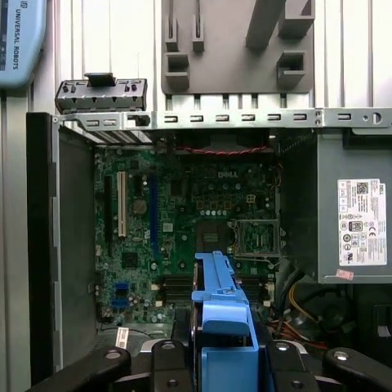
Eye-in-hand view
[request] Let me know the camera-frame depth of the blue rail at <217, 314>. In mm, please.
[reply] 121 millimeters, roughly.
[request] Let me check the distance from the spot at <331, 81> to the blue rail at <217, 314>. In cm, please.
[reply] roughly 41.9 centimeters
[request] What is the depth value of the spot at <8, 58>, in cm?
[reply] 42.4 centimeters, roughly.
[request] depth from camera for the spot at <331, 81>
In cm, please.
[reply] I'd estimate 44.2 centimeters.
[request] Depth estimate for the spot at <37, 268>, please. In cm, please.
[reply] The depth is 28.0 centimeters.
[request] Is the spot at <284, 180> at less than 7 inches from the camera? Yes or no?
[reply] No
